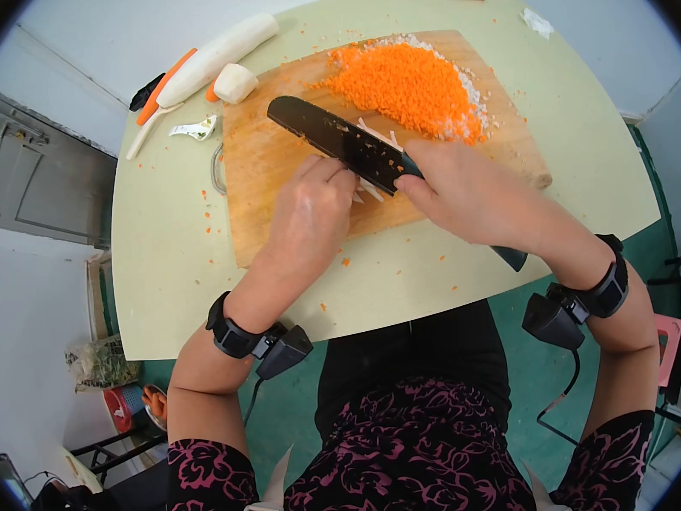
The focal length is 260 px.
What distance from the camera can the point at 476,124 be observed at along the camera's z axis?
23.8 cm

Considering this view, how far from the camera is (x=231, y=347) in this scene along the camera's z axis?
21.8 cm

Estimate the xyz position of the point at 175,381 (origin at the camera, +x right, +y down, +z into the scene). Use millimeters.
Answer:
(-184, 141, 226)

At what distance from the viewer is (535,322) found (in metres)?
0.15

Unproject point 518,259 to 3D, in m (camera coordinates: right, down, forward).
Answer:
(0.144, 0.003, 0.176)

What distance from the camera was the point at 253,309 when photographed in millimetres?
211

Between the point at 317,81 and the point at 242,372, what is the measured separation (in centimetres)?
35.9

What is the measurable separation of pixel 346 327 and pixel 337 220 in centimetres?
12.3

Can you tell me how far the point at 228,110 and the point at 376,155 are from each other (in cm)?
24.8

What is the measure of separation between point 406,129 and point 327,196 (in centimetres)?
14.7

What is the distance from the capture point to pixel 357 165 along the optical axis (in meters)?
0.24

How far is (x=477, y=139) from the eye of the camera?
0.790 feet

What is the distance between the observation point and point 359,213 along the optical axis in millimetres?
257

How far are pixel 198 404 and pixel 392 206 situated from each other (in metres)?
0.28

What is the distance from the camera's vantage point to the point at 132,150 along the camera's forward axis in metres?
0.35

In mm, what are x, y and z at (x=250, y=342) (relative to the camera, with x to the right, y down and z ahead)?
(-83, 80, 222)

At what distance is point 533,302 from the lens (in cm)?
15.8
